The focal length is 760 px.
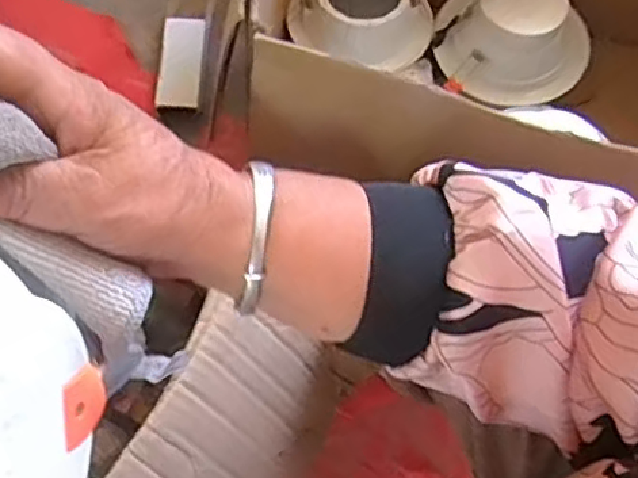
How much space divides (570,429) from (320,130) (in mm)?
336

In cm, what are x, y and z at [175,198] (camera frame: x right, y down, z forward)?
(-5.2, -1.5, 27.0)

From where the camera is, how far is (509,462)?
0.433 meters

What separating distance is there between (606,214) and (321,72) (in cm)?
27.5

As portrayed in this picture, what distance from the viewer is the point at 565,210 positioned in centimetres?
34.4

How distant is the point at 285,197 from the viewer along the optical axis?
30.3 cm

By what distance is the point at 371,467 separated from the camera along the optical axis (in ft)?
2.645

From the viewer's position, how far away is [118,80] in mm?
982

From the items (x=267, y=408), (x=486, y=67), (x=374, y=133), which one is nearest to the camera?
(x=267, y=408)

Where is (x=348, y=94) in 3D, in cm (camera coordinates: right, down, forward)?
(2.2, -10.8, 56.7)

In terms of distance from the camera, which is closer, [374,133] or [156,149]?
[156,149]

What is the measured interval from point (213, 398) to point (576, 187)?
25.9 centimetres

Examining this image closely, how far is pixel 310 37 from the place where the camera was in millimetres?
944

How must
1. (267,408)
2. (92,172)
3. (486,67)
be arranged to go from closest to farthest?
(92,172)
(267,408)
(486,67)

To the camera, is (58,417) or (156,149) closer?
(58,417)

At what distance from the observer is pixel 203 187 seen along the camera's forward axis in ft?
0.920

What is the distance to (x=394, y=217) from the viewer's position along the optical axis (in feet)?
1.162

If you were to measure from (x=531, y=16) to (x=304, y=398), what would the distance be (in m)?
0.584

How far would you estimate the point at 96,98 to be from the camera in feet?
0.862

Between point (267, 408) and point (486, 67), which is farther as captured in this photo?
point (486, 67)

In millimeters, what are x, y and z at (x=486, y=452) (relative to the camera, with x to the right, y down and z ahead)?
(96, 123, 443)

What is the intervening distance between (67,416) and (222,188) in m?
0.100

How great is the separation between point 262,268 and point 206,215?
3.3 cm
